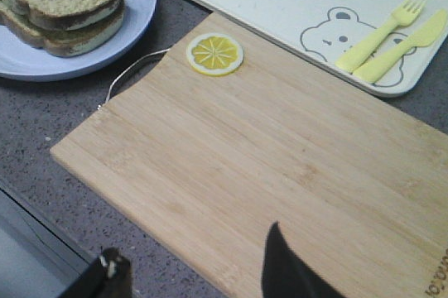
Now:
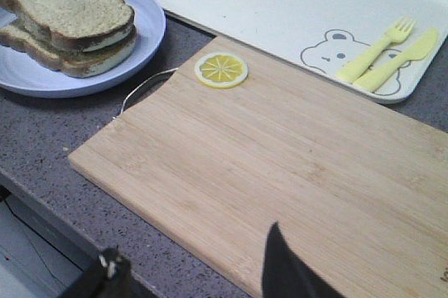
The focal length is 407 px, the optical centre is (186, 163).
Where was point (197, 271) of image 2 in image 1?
[182, 276]
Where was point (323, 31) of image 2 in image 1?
[326, 9]
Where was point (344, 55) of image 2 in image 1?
[346, 39]
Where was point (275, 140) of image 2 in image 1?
[267, 136]
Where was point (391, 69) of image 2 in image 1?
[395, 57]
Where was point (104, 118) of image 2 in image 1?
[89, 104]
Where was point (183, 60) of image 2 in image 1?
[175, 38]
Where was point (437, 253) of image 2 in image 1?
[423, 266]
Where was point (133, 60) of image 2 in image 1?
[121, 38]
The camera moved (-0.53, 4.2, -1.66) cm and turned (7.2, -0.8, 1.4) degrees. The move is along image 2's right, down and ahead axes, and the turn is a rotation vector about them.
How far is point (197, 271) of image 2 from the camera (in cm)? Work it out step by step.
Same point in image 1: (182, 276)
Lens distortion: small
Corrected for the turn = (182, 276) rotated by (-7.2, 0.8, -1.4) degrees = (191, 333)
Shift in y = 333 - 271 = 62 px
Pixels from centre = 333 - 163 = 170 px
Depth = (focal length * move down - pixels from centre * move ahead) / shift = (407 * 4.2 - 170 * (-1.66)) / 62 = (1709.4 - (-282.2)) / 62 = 1991.6 / 62 = 32.1 cm
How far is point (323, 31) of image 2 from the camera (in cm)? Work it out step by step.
Same point in image 1: (326, 9)
Lens distortion: small
Corrected for the turn = (326, 9) rotated by (-7.2, 0.8, -1.4) degrees = (324, 61)
Shift in y = 61 - 31 = 30 px
Pixels from centre = 61 - 163 = -102 px
Depth = (focal length * move down - pixels from centre * move ahead) / shift = (407 * 4.2 - (-102) * (-1.66)) / 30 = (1709.4 - 169.32) / 30 = 1540.08 / 30 = 51.3 cm
